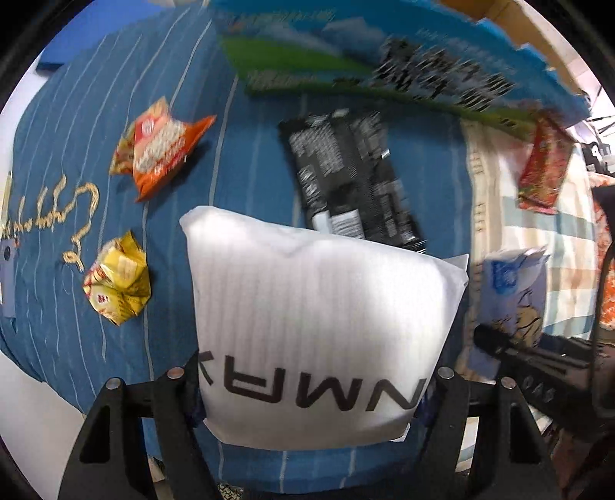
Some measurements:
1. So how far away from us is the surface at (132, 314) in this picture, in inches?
7.5 in.
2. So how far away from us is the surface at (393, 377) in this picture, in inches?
2.8 in.
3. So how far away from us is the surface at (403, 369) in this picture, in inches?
2.8 in.
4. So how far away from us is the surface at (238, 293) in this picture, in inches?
2.8 in.
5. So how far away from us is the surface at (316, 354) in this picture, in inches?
2.8 in.
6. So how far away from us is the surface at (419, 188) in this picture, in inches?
7.6 in.
